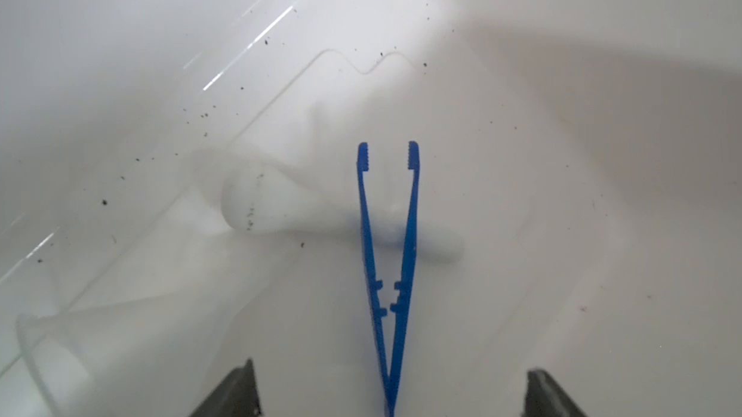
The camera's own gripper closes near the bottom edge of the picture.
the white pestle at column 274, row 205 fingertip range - 9 cm
